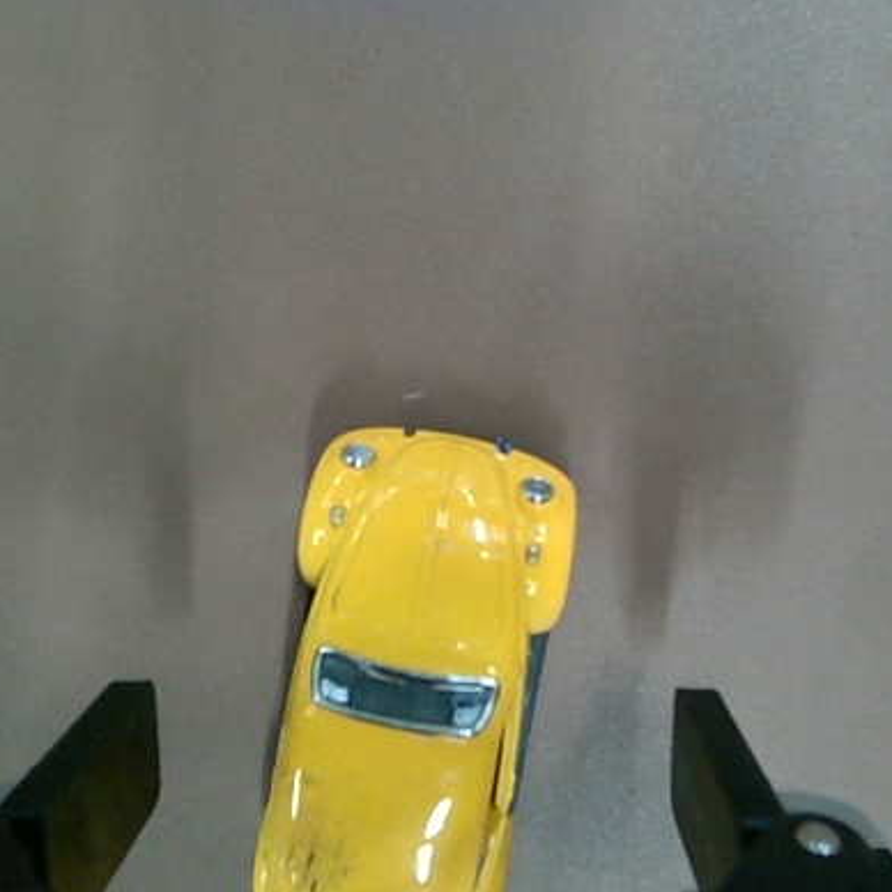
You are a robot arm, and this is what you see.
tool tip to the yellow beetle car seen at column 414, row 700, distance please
0.022 meters
